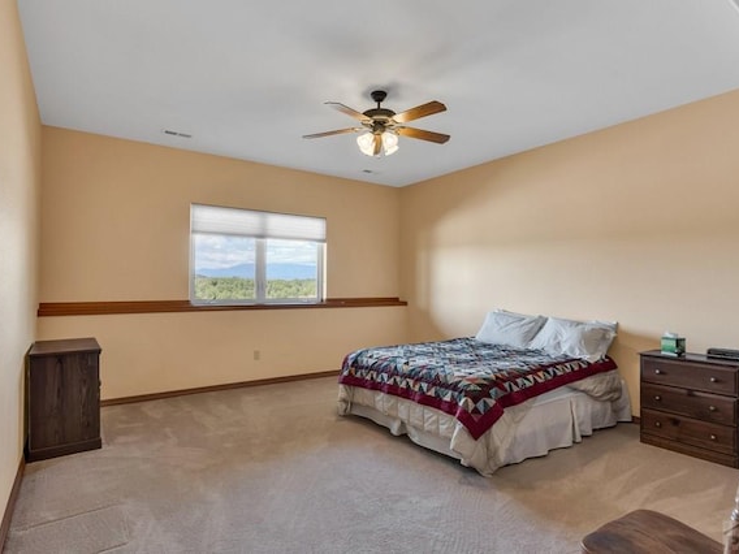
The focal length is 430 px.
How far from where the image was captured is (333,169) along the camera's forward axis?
567cm

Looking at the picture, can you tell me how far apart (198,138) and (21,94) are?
75.4 inches

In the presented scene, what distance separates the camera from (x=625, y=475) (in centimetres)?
285

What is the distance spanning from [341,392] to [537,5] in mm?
3251

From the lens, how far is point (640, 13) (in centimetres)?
245

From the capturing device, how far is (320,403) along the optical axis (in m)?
4.40

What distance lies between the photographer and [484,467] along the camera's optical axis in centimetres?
281

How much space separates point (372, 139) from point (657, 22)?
1874 millimetres

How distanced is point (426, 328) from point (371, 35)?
431 centimetres

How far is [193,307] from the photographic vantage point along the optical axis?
4.78 m

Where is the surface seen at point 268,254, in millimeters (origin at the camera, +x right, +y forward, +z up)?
(-1296, 5454, 292)

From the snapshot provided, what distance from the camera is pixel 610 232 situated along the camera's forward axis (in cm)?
418

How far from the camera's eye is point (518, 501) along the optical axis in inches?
97.9

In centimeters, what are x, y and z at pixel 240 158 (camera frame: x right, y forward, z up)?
(-157, 514, 144)

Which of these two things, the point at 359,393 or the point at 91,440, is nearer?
the point at 91,440

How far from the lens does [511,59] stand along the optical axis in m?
2.92

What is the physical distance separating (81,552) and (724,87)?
5.09 metres

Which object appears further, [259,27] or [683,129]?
[683,129]

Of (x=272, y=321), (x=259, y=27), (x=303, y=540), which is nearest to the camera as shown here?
(x=303, y=540)

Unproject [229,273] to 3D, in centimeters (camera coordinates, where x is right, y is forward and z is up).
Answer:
(-171, 518, 4)

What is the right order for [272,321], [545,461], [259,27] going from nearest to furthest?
[259,27] < [545,461] < [272,321]

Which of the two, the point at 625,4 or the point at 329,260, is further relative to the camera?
the point at 329,260

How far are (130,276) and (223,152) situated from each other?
5.66 feet
